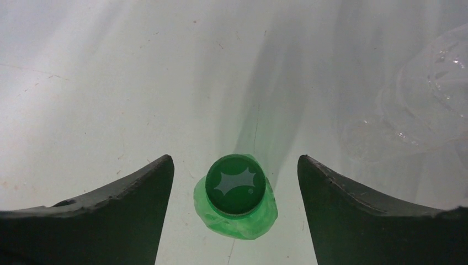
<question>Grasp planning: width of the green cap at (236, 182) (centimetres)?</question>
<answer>I'd estimate 2.8 centimetres.</answer>
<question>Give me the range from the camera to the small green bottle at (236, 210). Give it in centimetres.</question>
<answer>Looks like 10.8 centimetres.</answer>
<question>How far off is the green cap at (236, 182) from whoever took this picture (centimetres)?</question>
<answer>The camera is 11.0 centimetres from the green cap at (236, 182).</answer>
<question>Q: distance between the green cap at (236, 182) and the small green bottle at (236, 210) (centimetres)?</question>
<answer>roughly 1.2 centimetres</answer>
